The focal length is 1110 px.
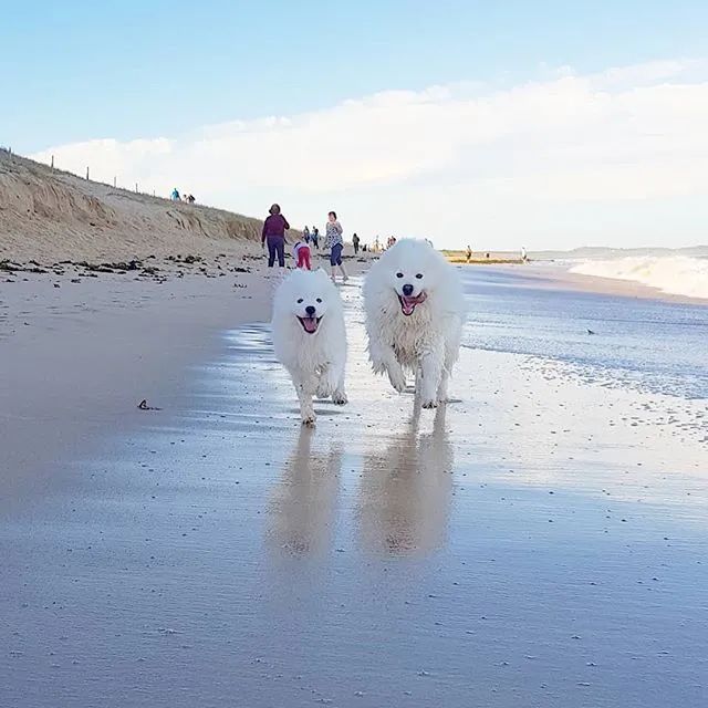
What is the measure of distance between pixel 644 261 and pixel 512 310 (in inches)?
1101

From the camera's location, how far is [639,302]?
21312 millimetres

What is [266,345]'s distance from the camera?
32.0 feet

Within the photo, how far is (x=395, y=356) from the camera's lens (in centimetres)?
761

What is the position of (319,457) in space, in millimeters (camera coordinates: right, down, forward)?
(-160, 476, 5121)

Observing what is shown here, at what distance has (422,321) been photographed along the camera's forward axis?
24.9ft

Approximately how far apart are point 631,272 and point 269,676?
136ft

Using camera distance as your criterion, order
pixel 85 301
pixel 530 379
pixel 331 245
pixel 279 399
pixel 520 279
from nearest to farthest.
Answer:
pixel 279 399 → pixel 530 379 → pixel 85 301 → pixel 331 245 → pixel 520 279

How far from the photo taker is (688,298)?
24.2m

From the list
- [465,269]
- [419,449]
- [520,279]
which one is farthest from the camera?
[465,269]

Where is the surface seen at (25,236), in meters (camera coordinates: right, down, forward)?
(-7.18, -2.58, 24.38)

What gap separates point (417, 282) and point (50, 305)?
17.5 feet

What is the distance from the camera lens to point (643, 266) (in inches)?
1665

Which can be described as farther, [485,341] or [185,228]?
[185,228]

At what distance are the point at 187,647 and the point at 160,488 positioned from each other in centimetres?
168

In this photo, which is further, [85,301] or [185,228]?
[185,228]

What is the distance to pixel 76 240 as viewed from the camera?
26.6 meters

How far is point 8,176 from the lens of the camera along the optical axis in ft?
96.4

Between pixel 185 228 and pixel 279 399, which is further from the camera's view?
pixel 185 228

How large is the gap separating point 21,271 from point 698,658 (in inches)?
590

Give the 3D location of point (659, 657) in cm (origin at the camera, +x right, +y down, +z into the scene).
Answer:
(75, 74, 273)

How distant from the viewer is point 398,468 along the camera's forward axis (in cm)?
497

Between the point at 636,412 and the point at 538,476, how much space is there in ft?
6.99
